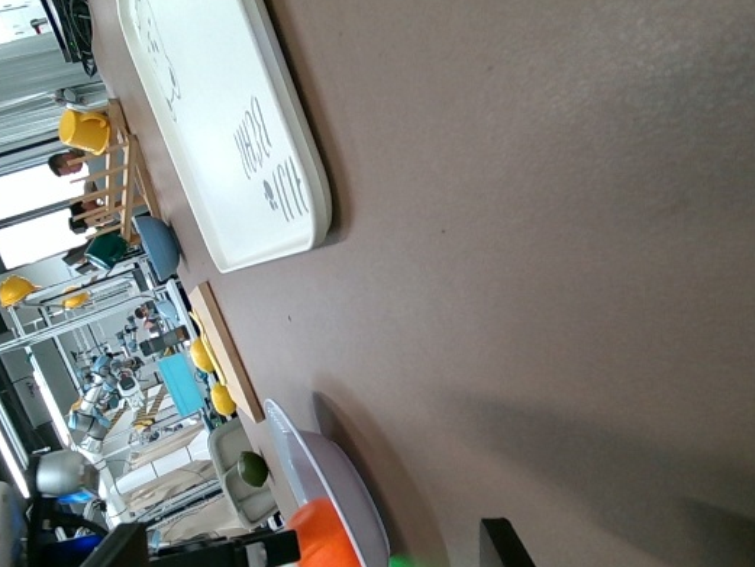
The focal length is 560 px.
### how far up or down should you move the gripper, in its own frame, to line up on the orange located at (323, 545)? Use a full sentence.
Viewed through the wrist-mounted camera, the orange located at (323, 545) is displaced vertically from the gripper's boresight by 5 inches down.

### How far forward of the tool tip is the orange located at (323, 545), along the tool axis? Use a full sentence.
Measured along the approach axis, the fingertips are short of the orange located at (323, 545) by 10 inches.

